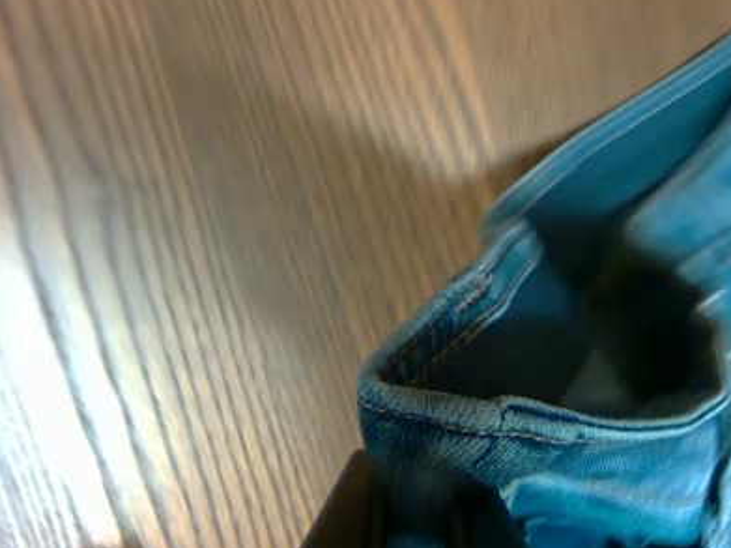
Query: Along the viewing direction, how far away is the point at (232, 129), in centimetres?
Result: 24.8 cm.
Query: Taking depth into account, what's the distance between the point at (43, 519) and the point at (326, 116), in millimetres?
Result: 206 mm.
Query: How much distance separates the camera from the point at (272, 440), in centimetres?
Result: 27.0 cm.
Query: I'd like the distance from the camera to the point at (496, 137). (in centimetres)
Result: 25.7 cm.
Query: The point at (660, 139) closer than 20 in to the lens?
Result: Yes.
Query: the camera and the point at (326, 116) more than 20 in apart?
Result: No.
